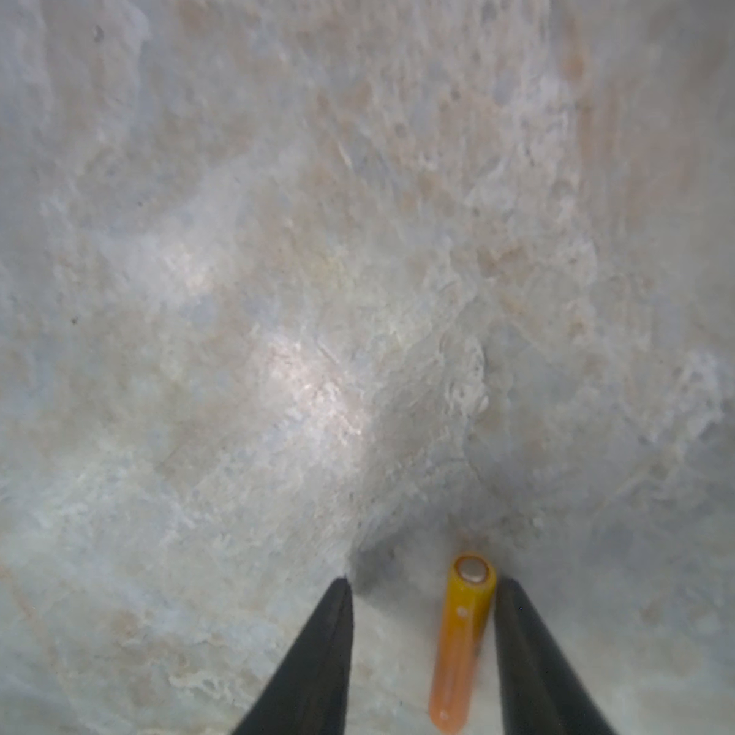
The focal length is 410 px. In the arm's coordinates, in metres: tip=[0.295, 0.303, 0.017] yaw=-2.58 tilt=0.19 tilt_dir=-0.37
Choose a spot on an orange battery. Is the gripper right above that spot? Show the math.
Orange battery: at (473, 575)
Where the gripper would land: (421, 587)
Gap right in the picture ≈ 0.011 m
Gap up in the picture ≈ 0.011 m
Picture right, in the arm's axes = (cos(yaw), sin(yaw)) = (cos(-2.58), sin(-2.58)) = (-0.846, -0.533)
Picture up, in the arm's axes = (-sin(yaw), cos(yaw)) = (0.533, -0.846)
Move = gap right · picture right + gap up · picture up = 0.011 · (-0.846, -0.533) + 0.011 · (0.533, -0.846) = (-0.003, -0.015) m
New position = tip + move = (0.295, 0.303) + (-0.003, -0.015) = (0.292, 0.288) m
Distance to move = √((-0.003)² + (-0.015)²) = 0.015 m
Lined up (within 0.02 m)? 0.015 < 0.02, so yes
